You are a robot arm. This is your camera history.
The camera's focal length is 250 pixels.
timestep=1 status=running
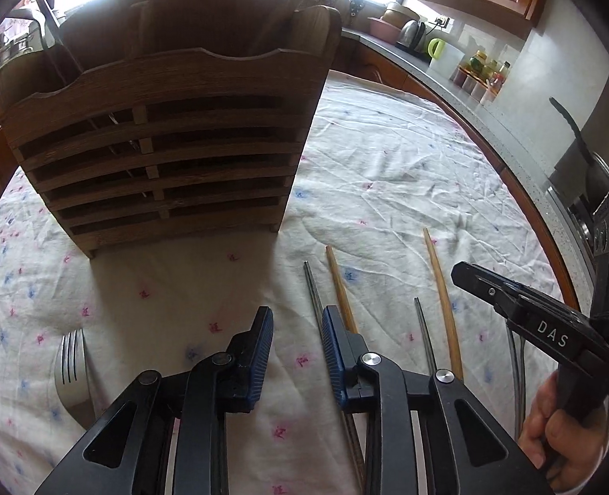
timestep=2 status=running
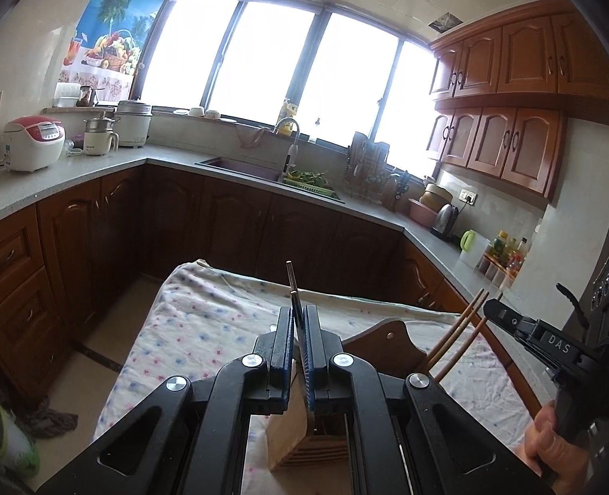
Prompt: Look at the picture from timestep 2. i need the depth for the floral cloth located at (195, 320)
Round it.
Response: about 35 centimeters

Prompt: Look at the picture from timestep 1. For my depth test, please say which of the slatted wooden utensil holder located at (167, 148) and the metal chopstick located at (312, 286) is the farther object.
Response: the metal chopstick

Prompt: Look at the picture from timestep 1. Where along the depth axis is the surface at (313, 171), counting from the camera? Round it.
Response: about 21 centimeters

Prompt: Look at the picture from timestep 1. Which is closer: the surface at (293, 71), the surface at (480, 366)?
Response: the surface at (293, 71)

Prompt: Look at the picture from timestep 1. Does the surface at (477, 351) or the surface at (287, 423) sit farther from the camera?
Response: the surface at (477, 351)

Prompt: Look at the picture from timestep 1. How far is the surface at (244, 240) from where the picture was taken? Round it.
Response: about 16 centimeters

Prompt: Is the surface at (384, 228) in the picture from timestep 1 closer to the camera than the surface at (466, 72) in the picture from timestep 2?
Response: yes

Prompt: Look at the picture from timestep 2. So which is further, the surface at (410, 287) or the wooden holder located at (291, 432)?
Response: the surface at (410, 287)

